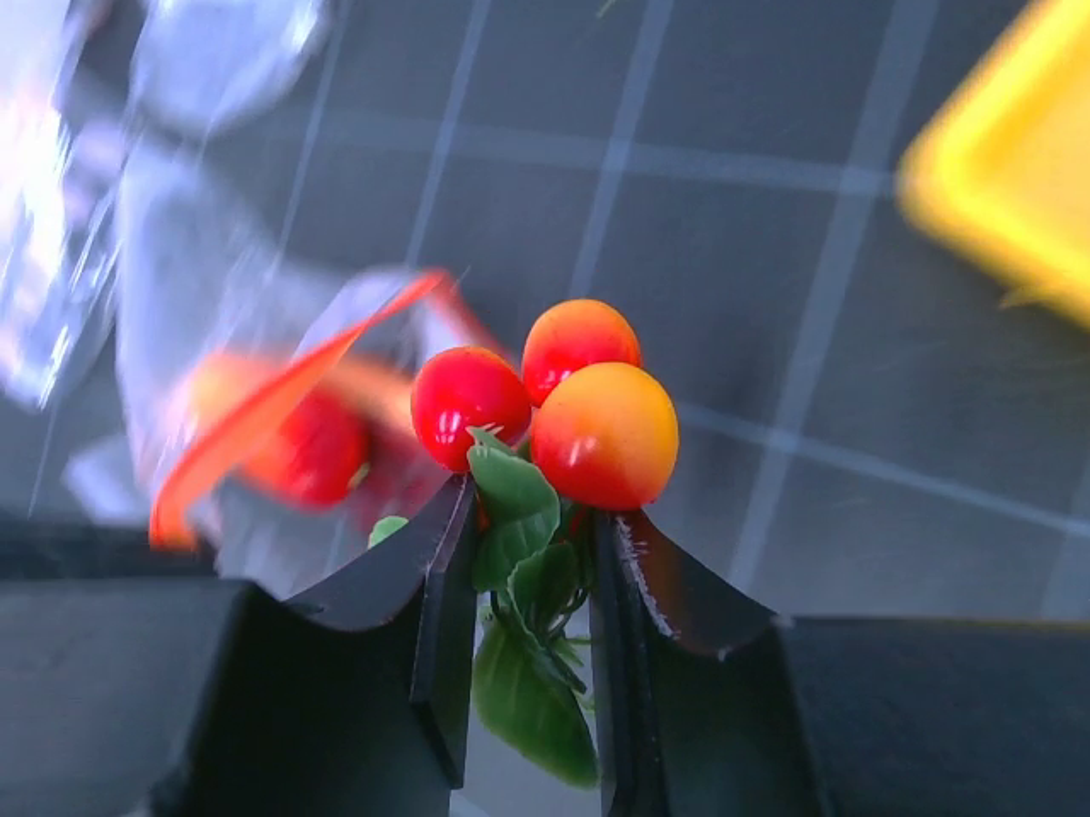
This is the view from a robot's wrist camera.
### Do you know how wide the orange-red tomato located at (x=603, y=433) is? I need it in m. Number only.
0.025

### Which is at a greater distance from the camera, the orange-red tomato located at (x=603, y=433) or the food located at (x=467, y=387)?
food

### How far away from the viewer does the yellow bin sit? I need it in m. Number only.
0.239

